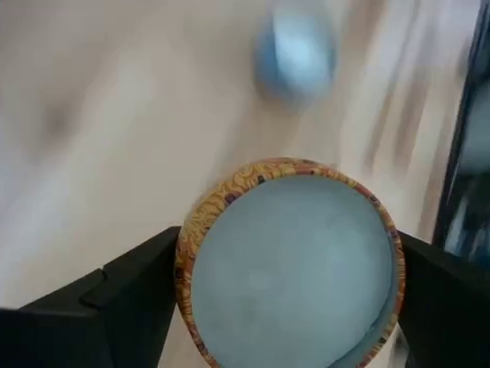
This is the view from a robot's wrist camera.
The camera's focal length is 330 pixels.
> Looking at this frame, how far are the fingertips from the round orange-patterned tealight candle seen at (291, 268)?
21 mm
